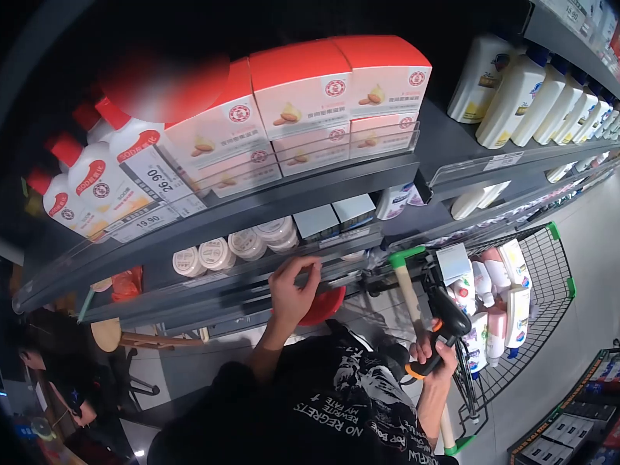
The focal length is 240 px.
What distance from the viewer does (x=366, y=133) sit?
7.88 inches

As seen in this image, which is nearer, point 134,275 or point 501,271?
point 134,275

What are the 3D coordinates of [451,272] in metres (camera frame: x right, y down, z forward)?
(0.312, 0.090, 0.455)

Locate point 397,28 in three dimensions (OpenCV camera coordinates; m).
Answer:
(0.188, -0.463, 0.361)

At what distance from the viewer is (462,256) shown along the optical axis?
0.45m

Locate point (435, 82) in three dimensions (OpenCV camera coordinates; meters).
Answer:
(0.259, -0.319, 0.377)

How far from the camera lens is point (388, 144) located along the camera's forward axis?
22.0 cm

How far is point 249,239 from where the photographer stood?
433 millimetres

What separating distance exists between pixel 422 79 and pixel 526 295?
30.25 inches

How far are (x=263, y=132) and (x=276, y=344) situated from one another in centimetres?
32.2

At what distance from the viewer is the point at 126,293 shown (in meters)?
0.42

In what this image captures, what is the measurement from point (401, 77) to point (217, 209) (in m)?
0.21

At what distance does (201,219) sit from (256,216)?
60 millimetres

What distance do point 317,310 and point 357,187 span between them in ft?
3.33

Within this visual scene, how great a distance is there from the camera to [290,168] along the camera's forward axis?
22.0 centimetres

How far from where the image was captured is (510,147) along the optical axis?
33.9cm

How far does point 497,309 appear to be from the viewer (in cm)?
59.1

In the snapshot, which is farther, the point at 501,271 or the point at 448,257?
the point at 501,271

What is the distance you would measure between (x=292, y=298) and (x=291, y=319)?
39 mm

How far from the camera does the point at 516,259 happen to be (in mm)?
585
